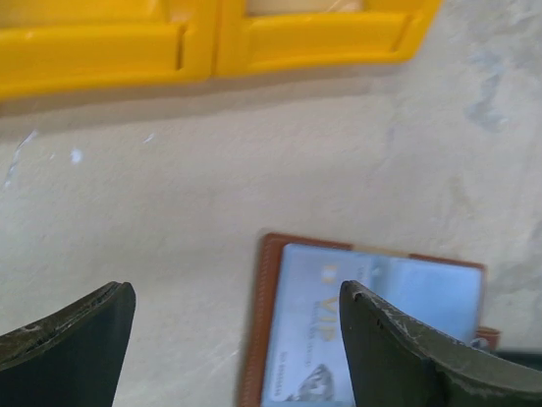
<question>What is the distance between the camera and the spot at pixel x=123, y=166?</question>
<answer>approx. 0.215 metres</answer>
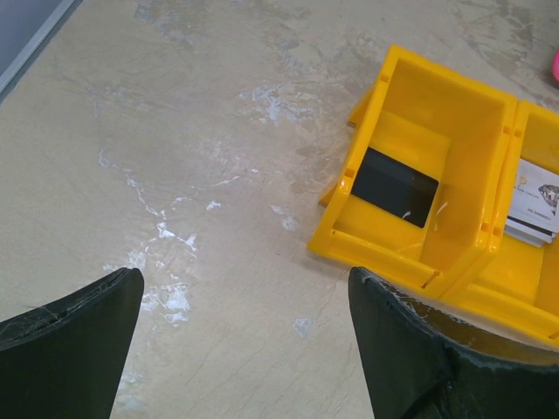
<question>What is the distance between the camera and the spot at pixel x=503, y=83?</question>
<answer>approx. 0.424 metres</answer>
